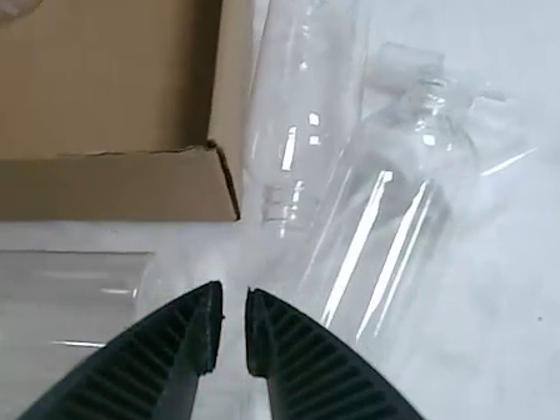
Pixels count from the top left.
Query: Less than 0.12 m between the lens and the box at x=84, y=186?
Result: no
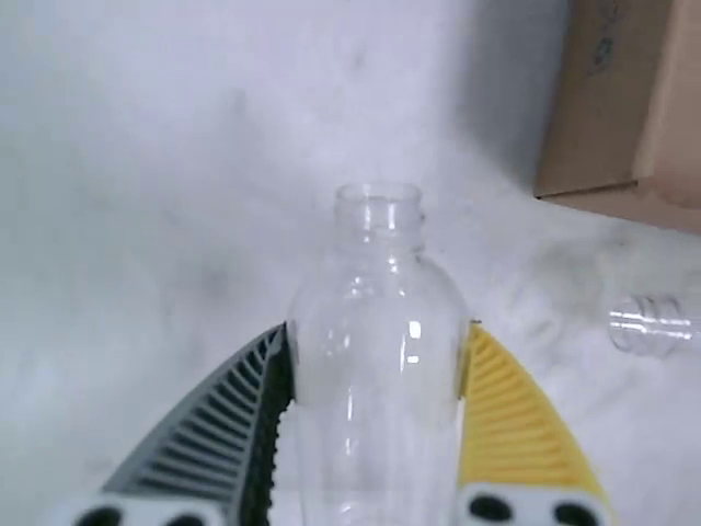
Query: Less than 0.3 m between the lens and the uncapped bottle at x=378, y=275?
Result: yes
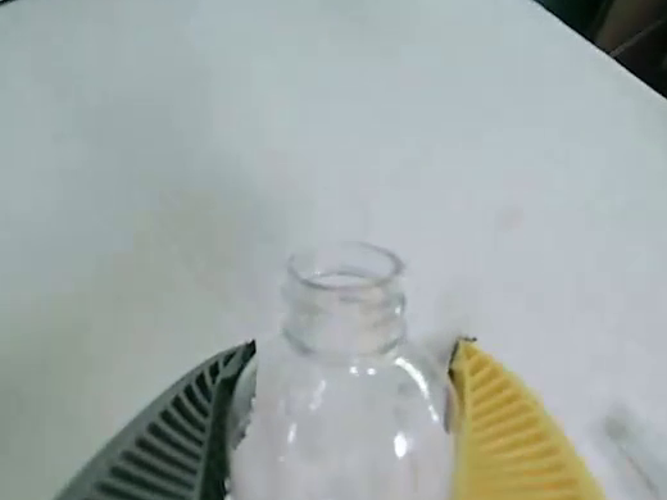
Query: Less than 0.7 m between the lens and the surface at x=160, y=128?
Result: yes
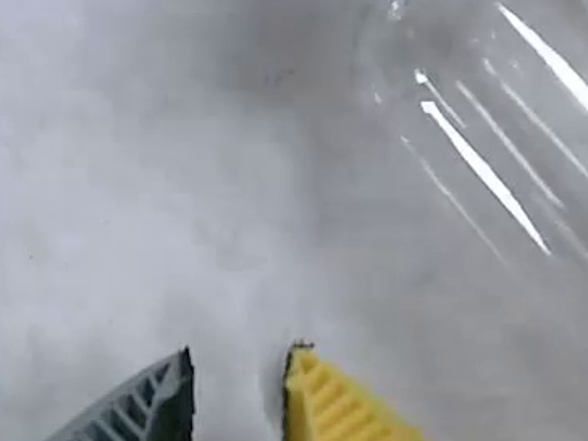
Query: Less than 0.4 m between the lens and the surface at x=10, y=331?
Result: yes
